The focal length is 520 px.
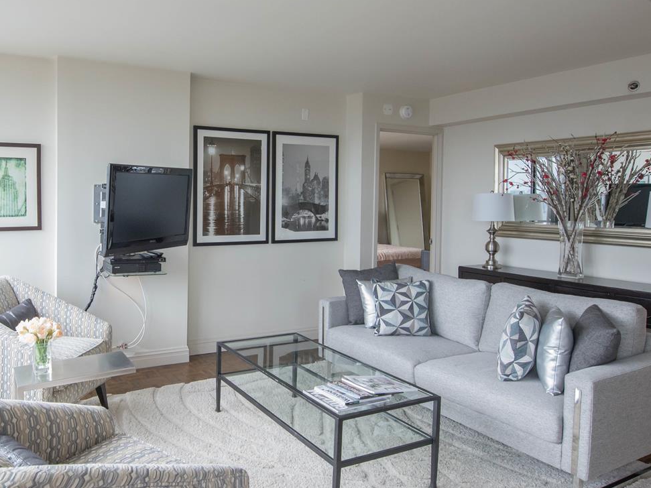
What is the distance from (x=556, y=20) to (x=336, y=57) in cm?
138

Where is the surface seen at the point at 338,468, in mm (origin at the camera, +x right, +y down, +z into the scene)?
(26, 961, 2369)

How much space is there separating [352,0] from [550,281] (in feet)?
9.24

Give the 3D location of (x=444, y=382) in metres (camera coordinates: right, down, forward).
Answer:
(0.62, 0.77, 3.23)

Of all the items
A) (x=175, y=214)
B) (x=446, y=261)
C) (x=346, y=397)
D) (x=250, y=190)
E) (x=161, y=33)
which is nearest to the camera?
(x=346, y=397)

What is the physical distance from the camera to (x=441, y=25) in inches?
132

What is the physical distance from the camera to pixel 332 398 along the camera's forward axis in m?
2.65

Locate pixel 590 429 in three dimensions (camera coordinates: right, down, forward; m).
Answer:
(1.13, 0.82, 2.72)

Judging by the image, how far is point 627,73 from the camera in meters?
4.33

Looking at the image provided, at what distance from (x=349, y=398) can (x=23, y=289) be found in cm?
233

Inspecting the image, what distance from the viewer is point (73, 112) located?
3.63 metres

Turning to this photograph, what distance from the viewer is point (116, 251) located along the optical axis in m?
3.47

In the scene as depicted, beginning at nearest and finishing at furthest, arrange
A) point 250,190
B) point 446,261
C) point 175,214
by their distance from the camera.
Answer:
point 175,214 → point 250,190 → point 446,261

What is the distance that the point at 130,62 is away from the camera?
3.77m

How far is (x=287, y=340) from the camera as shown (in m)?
3.80

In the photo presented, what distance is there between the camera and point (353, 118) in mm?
5338

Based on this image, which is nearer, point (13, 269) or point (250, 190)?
point (13, 269)

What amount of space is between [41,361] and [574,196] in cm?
414

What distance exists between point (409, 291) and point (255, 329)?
5.47 ft

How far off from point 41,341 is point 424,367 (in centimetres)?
219

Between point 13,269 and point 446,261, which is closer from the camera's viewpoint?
point 13,269

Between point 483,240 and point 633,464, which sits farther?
point 483,240

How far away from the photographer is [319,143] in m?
5.23
